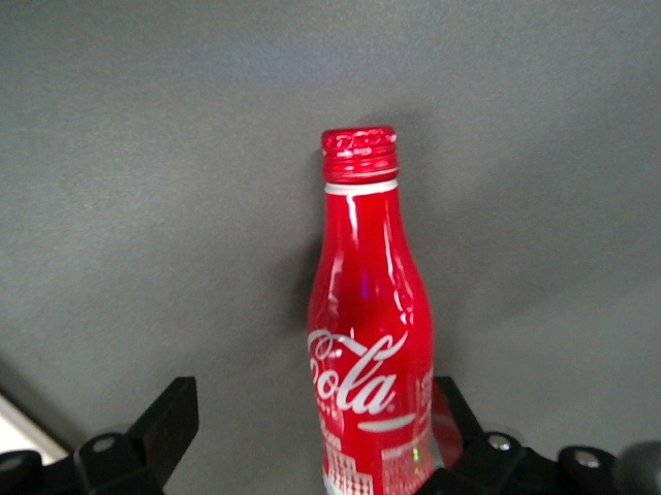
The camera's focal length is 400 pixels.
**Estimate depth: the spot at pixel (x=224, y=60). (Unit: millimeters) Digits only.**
156

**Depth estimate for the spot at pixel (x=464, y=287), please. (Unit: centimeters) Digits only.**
18.8

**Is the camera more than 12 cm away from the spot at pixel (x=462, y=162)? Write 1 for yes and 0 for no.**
1

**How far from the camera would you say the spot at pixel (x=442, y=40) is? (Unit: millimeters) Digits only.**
156

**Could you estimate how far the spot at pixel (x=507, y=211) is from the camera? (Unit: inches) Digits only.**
7.0

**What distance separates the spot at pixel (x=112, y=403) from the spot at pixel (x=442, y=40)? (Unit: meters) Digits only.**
0.230

